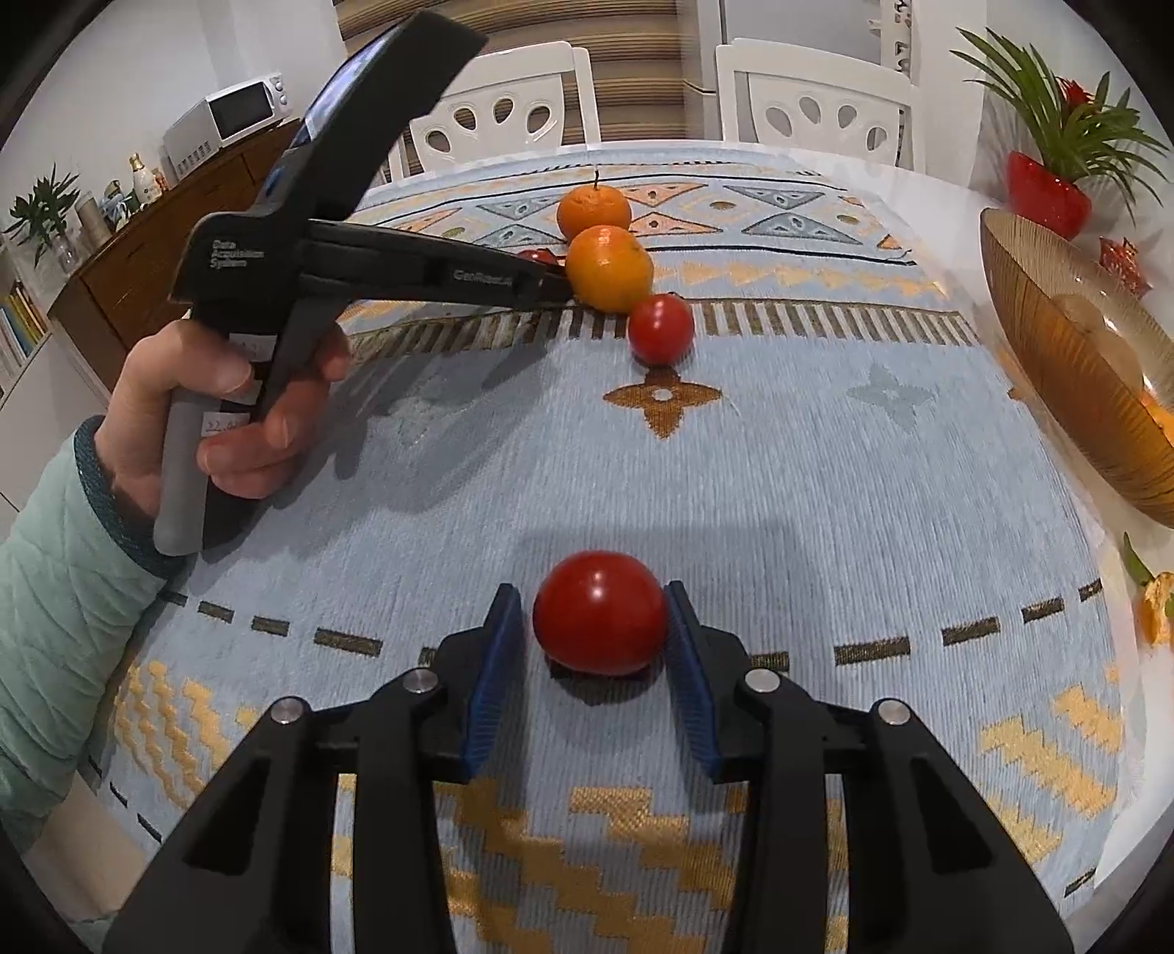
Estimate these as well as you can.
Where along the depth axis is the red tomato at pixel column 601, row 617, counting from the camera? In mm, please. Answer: Looks like 97 millimeters.
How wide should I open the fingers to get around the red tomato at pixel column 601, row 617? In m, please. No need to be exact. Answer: I'd say 0.03 meters.
